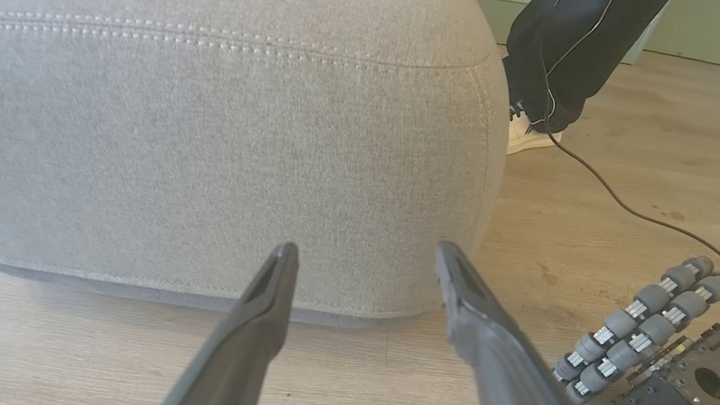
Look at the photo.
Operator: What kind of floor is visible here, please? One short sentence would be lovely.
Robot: The floor is light brown with a wood-look finish.
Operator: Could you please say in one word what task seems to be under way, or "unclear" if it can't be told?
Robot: Unclear
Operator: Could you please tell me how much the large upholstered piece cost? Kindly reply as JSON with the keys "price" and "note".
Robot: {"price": null, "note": "The price can't be told from the photo."}
Operator: Of the two, pixel <694, 116> and pixel <703, 227>, which one is farther back?
Robot: Pixel <694, 116>.
Operator: The dark trouser leg near <583, 31> closer than 0.37 m to the lens? (Y/N)
Robot: N.
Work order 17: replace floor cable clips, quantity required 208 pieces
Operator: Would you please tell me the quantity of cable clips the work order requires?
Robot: 208 pieces
Operator: Now find how far the dark trouser leg near <583, 31> is from pixel <314, 2>. Round it.
Robot: ~0.64 m.
